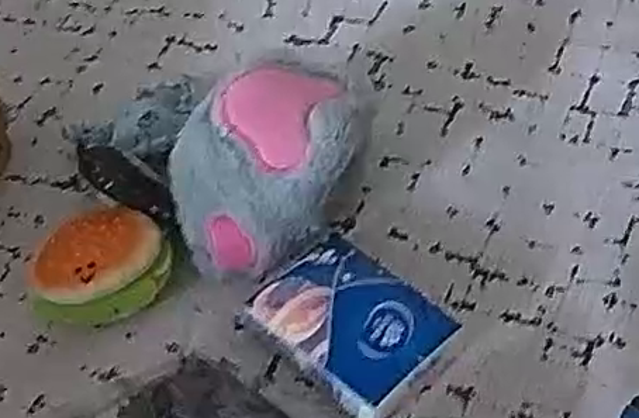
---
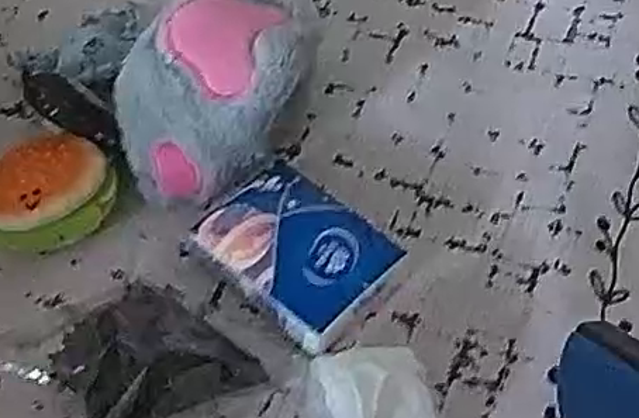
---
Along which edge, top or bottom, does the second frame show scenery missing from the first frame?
bottom
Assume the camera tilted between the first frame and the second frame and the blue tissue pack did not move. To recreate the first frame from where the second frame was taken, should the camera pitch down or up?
up
